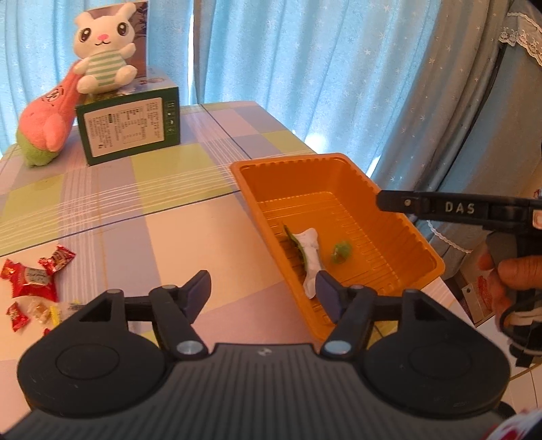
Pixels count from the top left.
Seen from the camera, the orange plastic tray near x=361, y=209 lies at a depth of 39.6 cm.
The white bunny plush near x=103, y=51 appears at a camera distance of 31.5 cm.
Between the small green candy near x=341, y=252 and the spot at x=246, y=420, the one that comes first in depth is the spot at x=246, y=420.
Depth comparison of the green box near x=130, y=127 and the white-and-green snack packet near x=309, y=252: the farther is the green box.
